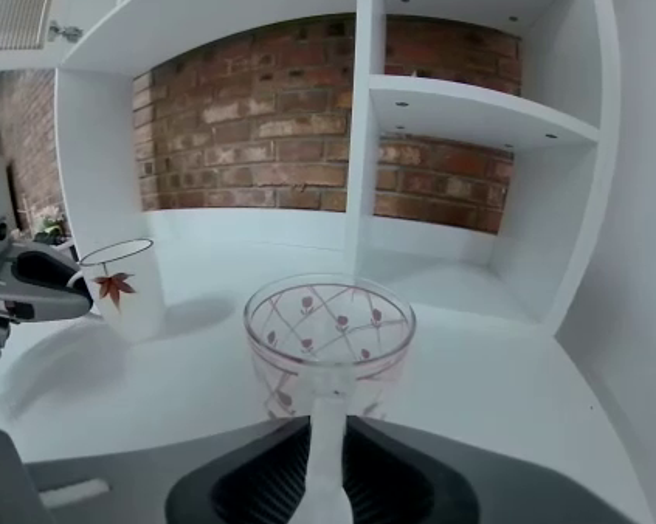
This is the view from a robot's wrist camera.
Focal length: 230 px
1. How far away from the viewer does the spot at pixel (183, 348) sit?
1: 41.2 cm
2: 20.5 cm
2
2. How far away from the viewer does the spot at pixel (127, 324) sit?
1: 8.8 cm
2: 19.2 cm
3: 91.5 cm
4: 41.9 cm
2
3. How far away from the viewer does the spot at pixel (290, 103) sit?
1: 246.8 cm
2: 51.5 cm
3: 146.4 cm
4: 86.8 cm
2
4. How far away from the viewer does the spot at pixel (323, 206) sit?
1: 40.8 cm
2: 116.3 cm
3: 82.0 cm
4: 57.9 cm
4
5. How far away from the viewer does the spot at pixel (506, 428) sit?
1: 23.7 cm
2: 87.7 cm
3: 12.4 cm
4: 45.6 cm
3
6. How far away from the viewer does the spot at pixel (141, 388) sit?
1: 15.1 cm
2: 23.3 cm
1
7. What's the z-distance of the spot at pixel (486, 385) from the camera?
1: 16.6 cm
2: 50.1 cm
3: 34.7 cm
4: 24.0 cm
1
